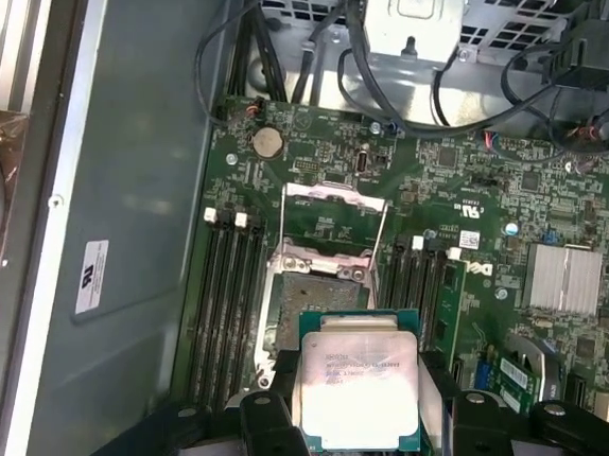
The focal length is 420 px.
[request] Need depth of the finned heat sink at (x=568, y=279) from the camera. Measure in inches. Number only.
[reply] 11
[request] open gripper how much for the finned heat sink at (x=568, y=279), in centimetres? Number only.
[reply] 5
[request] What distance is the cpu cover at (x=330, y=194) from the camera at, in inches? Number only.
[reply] 11
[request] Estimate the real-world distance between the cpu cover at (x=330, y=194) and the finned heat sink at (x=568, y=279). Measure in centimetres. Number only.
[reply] 16
